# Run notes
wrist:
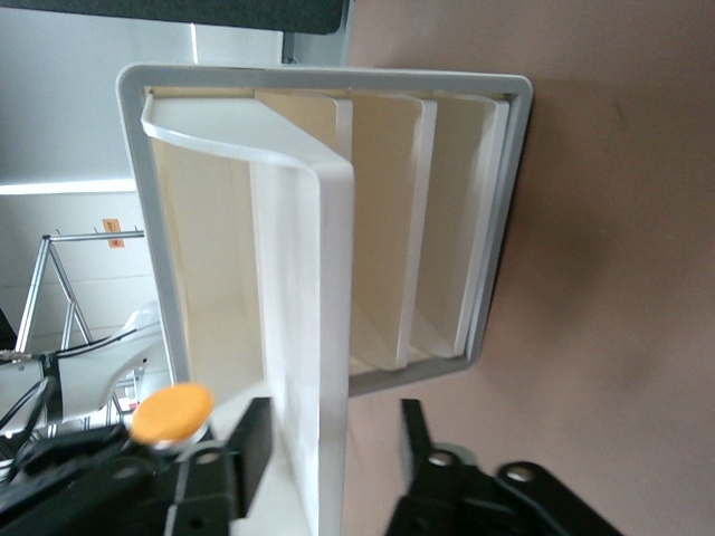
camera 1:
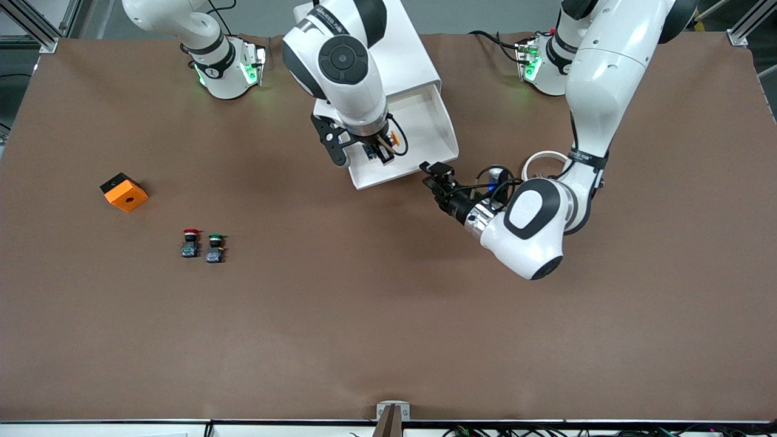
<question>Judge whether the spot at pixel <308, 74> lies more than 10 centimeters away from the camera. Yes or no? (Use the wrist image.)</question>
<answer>Yes.</answer>
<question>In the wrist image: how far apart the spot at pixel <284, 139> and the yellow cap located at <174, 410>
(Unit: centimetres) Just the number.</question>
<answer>13.9</answer>
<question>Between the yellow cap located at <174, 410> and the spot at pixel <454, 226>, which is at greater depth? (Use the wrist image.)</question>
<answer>spot at pixel <454, 226></answer>
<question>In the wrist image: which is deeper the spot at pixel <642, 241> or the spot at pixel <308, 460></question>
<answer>spot at pixel <642, 241></answer>
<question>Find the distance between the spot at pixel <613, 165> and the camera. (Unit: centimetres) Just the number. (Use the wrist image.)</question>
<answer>28.3</answer>
